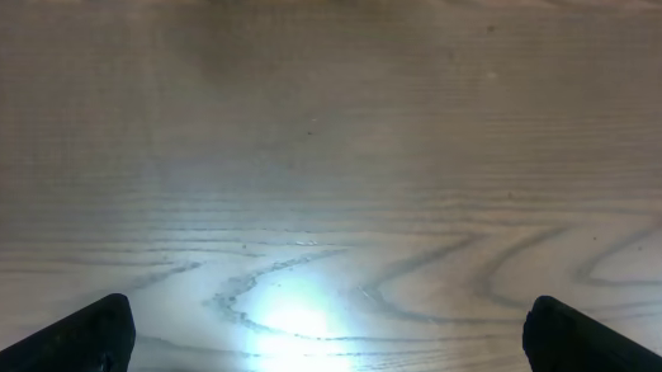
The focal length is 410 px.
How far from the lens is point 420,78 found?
312mm

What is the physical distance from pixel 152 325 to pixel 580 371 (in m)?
0.284

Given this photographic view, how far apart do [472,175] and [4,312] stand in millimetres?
349

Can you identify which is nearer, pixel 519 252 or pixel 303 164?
pixel 303 164

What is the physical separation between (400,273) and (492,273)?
0.082 m

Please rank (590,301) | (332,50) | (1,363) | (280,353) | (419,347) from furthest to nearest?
1. (590,301)
2. (419,347)
3. (280,353)
4. (332,50)
5. (1,363)

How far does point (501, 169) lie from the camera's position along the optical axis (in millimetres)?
336

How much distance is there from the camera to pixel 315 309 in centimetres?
31.7

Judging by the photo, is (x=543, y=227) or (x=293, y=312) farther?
(x=543, y=227)

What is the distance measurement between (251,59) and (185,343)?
0.209 meters

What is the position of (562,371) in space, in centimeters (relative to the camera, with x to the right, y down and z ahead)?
(4.7, 3.7, 8.4)

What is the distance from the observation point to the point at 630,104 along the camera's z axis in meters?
0.355

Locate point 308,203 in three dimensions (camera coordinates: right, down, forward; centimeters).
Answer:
(-1.7, 1.3, 30.6)

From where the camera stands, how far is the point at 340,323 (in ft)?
1.060

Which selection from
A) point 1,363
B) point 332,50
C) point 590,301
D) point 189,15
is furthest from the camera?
point 590,301

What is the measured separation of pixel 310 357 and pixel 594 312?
25.8 cm

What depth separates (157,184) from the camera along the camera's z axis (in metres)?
0.281

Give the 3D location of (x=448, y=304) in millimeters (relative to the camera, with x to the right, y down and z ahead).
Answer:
(96, 97, 341)

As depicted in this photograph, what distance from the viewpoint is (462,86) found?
12.61 inches

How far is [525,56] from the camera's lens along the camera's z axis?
0.329 m

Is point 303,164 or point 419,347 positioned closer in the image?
point 303,164

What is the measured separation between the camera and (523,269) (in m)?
0.352

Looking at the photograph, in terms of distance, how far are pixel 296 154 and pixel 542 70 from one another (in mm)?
213
